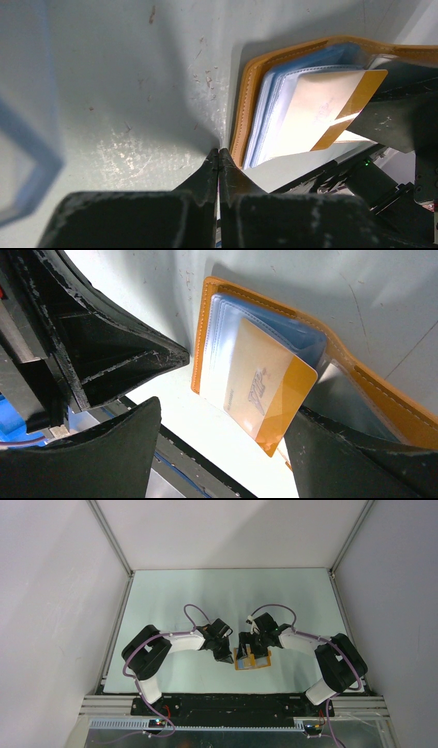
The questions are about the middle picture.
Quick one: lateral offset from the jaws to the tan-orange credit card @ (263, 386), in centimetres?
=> 2.6 cm to the right
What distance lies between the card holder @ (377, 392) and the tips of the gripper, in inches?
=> Approx. 3.5 in
